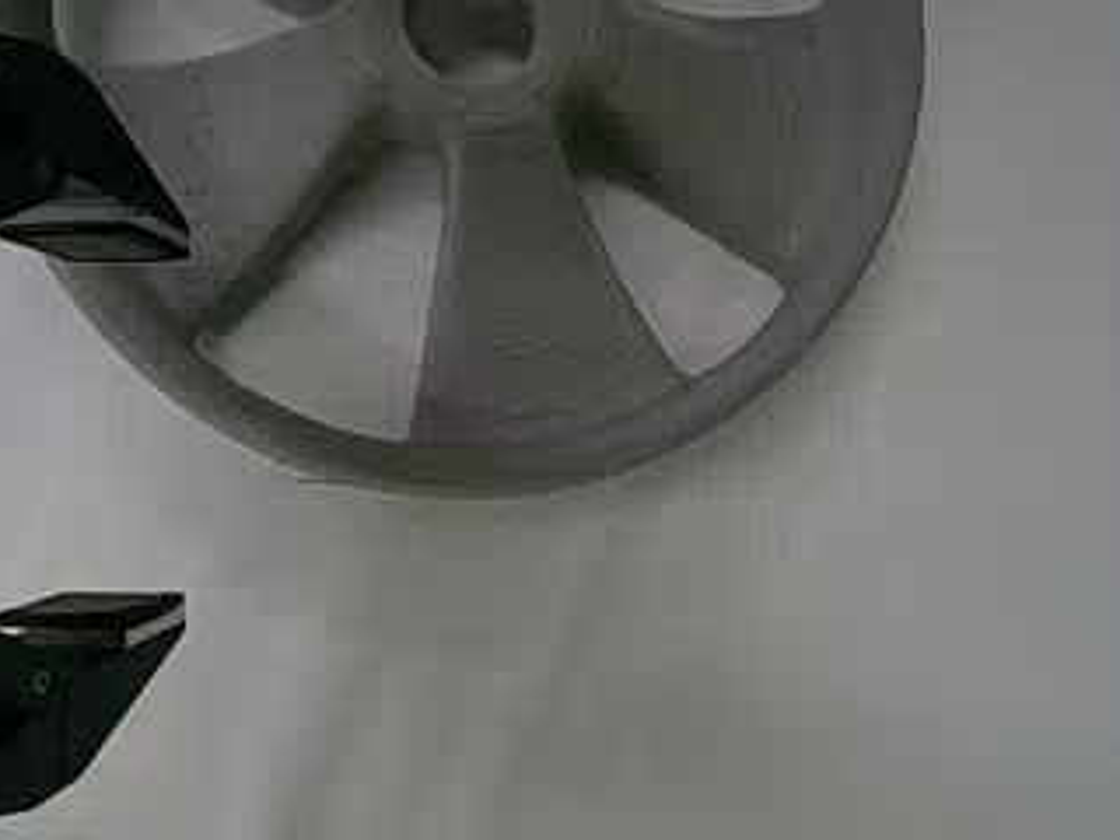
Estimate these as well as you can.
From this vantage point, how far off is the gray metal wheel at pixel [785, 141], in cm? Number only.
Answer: 26.0
